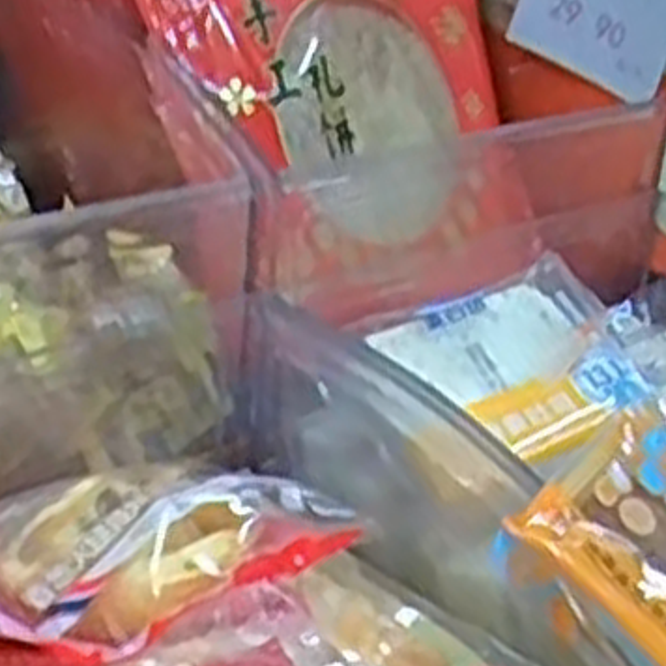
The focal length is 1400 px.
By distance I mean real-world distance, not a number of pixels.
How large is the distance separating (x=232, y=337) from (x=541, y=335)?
143 mm

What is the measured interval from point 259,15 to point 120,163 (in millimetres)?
113

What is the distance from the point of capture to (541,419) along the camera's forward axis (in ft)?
2.025

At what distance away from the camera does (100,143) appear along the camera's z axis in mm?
755

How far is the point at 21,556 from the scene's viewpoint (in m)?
0.517

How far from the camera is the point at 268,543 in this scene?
0.527 m

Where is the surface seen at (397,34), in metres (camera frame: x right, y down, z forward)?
(0.035, -0.161, 0.766)

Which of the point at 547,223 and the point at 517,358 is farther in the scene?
the point at 547,223

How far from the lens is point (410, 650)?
53.4cm

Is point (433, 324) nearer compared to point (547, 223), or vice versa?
point (433, 324)

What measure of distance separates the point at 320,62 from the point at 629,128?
0.189m

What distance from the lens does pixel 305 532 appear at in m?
0.522

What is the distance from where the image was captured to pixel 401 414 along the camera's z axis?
1.865 ft

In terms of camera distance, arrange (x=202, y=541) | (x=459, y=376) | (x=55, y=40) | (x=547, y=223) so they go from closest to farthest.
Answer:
(x=202, y=541) < (x=459, y=376) < (x=55, y=40) < (x=547, y=223)

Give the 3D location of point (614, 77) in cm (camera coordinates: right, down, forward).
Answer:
(16.1, -14.5, 80.1)

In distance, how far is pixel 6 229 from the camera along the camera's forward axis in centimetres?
72.7

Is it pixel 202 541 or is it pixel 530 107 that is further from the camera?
pixel 530 107

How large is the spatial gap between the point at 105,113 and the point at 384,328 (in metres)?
0.201

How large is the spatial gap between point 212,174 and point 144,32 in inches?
3.14

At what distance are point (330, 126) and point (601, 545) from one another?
0.332m

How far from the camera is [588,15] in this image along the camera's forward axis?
800 millimetres

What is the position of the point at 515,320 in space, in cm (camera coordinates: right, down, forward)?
(8.6, -0.6, 65.6)

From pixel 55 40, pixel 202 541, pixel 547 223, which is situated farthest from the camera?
pixel 547 223
